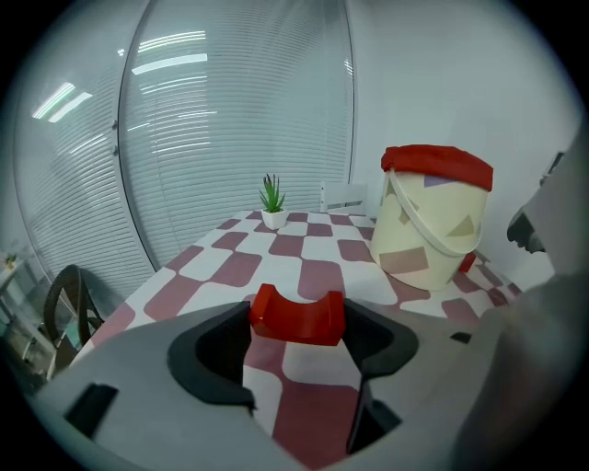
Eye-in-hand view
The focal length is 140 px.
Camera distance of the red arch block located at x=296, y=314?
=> 91 millimeters.
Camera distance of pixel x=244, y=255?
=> 251 millimeters.
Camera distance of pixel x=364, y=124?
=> 609 millimeters.
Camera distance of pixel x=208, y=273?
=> 197 millimeters.
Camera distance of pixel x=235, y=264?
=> 223 millimeters.
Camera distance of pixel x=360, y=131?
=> 619 millimeters.
